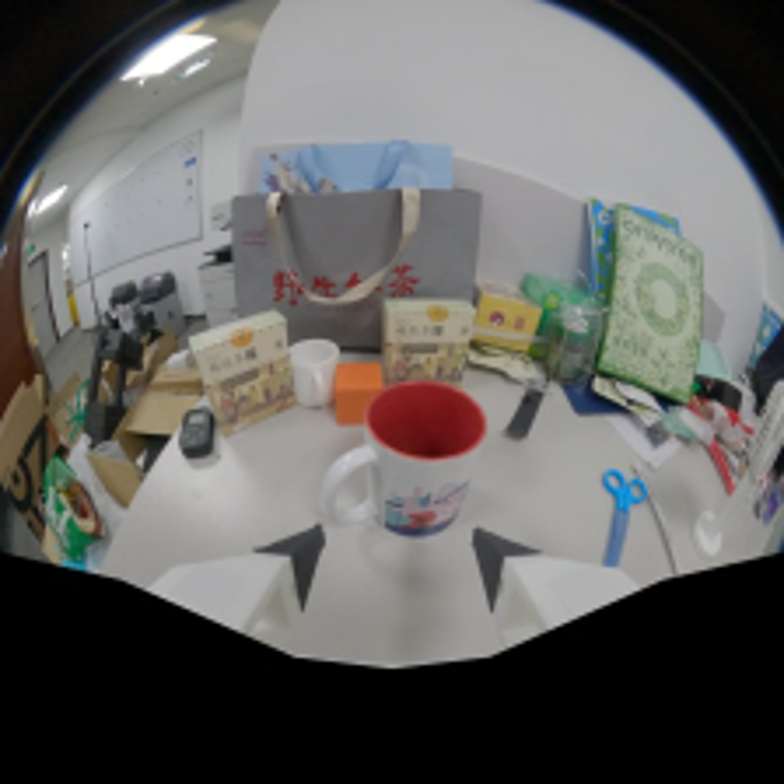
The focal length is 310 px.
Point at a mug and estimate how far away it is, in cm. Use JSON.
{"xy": [421, 439], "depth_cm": 26.0}
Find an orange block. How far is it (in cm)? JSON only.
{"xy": [355, 386], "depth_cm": 30.6}
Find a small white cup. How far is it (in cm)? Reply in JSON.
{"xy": [316, 386], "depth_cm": 32.5}
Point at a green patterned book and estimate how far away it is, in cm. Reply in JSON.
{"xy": [638, 288], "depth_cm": 32.4}
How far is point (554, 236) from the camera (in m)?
0.397
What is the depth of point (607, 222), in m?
0.339
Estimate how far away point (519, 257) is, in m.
0.428
